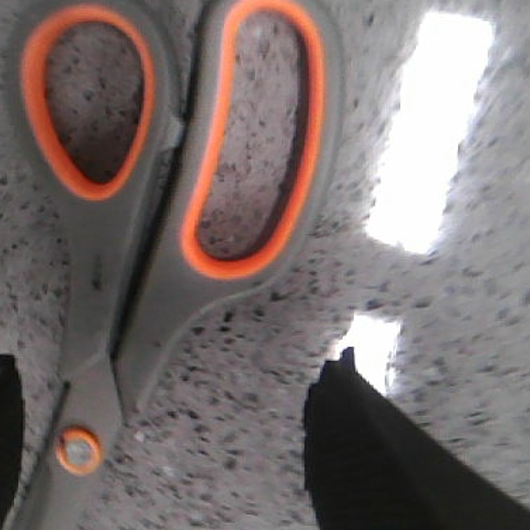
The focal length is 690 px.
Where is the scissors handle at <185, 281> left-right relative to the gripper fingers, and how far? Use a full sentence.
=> The side offset from the fingertips to the scissors handle at <185, 281> works out to 0.2 inches to the right.
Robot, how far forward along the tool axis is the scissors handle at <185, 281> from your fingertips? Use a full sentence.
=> The forward offset of the scissors handle at <185, 281> from the gripper's fingertips along the gripper's axis is 1.9 inches.
